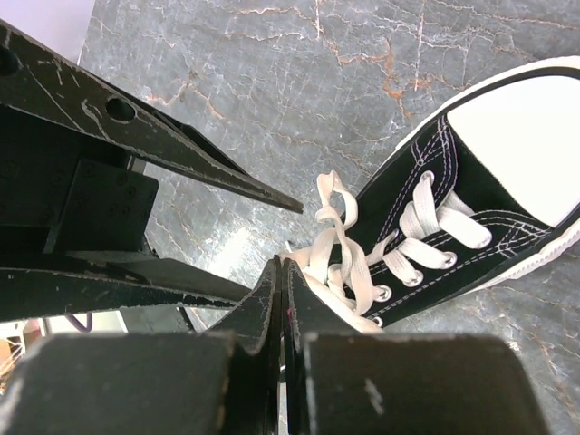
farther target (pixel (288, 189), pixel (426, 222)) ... Pixel (288, 189).
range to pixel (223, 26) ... 32.9 cm.
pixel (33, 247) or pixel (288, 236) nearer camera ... Pixel (33, 247).
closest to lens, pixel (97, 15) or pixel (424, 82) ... Pixel (424, 82).
